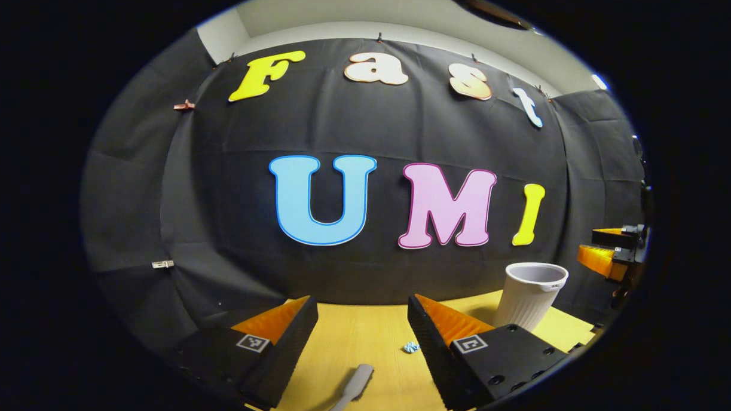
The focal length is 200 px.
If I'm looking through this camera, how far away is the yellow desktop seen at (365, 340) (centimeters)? Somewhere near 43.6 cm.
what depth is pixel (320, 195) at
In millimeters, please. Around 490 mm.
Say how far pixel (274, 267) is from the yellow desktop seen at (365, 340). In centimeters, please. My estimate is 38.4 cm.
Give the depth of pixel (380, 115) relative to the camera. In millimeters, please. Depth: 493 mm.
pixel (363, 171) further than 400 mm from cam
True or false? True
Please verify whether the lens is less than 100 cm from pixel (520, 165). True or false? True
